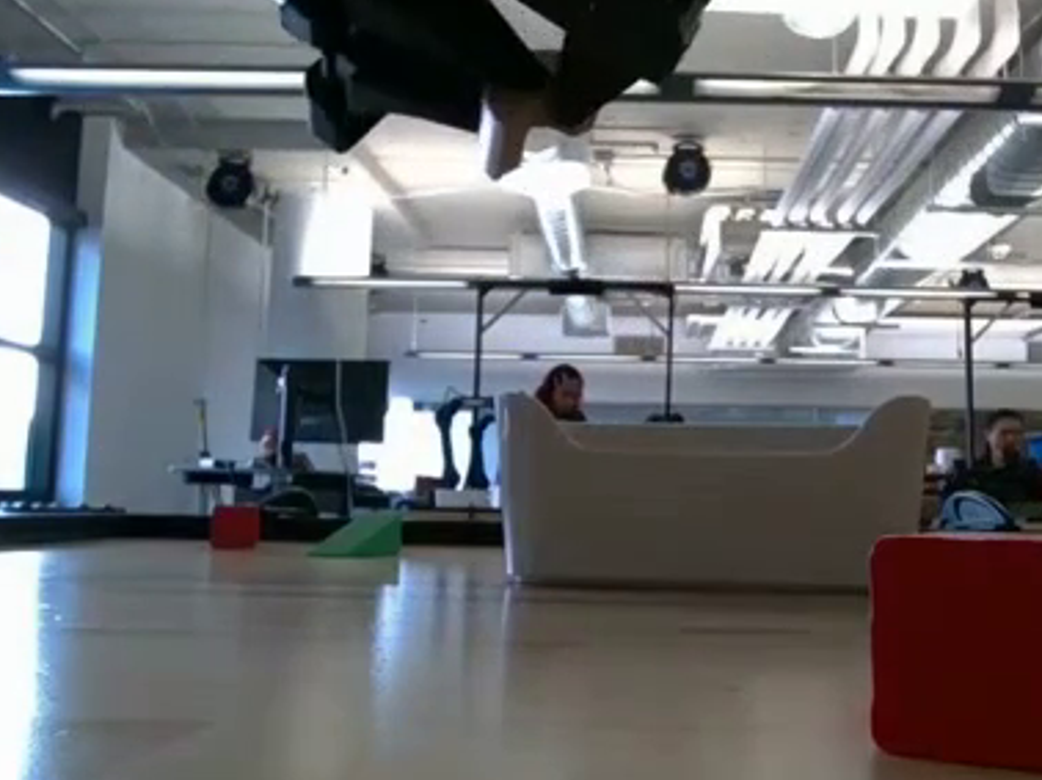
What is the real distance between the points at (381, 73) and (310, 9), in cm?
3.6
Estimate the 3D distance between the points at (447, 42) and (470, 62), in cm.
1.1
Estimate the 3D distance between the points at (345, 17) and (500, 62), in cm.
7.7
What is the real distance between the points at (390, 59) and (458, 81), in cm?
3.0
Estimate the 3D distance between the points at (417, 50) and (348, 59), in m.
0.03
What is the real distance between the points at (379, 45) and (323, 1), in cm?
2.8
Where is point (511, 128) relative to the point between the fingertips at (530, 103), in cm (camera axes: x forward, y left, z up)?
1.0, 0.9, -0.7
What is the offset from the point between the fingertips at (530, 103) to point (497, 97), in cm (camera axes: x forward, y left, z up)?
1.0, 1.5, 0.6
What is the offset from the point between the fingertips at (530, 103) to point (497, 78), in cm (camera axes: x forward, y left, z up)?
-1.7, 1.1, 0.4
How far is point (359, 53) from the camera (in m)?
0.38
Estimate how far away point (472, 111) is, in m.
0.38
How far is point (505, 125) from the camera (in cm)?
38.4
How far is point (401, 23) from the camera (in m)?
0.34
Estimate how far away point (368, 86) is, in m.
0.38
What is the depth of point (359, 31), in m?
0.39
